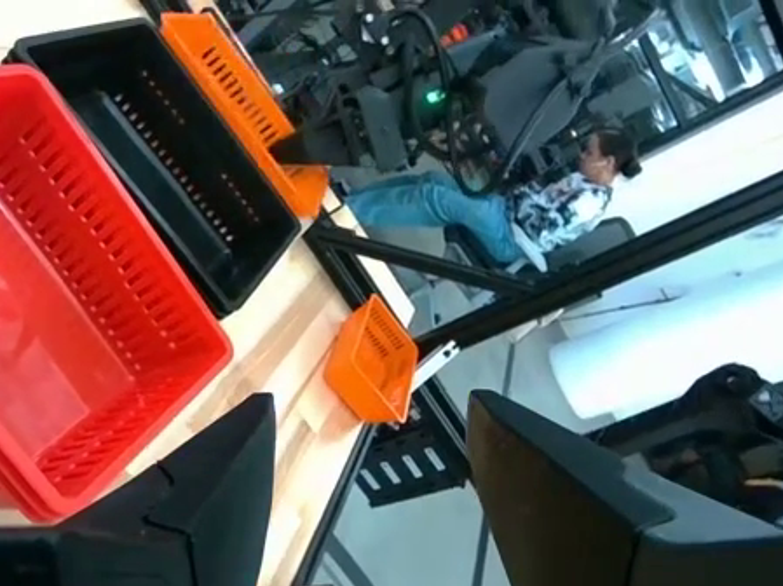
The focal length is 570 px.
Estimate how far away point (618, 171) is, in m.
2.417
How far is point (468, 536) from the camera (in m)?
2.507
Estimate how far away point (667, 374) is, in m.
4.531
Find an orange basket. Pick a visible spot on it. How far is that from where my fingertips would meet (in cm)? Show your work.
Where the fingertips would meet: at (372, 418), depth: about 11.0 cm
Orange basket: at (374, 356), depth: about 80.7 cm
Forward = object depth - fingertip depth = 80.7 - 11.0 = 69.7 cm
Right of the fingertips: about 6.7 cm
Down from the fingertips: about 3.4 cm
Distance = sqrt(forward^2 + right^2 + down^2) = sqrt(69.7^2 + 6.7^2 + 3.4^2) = 70.1 cm
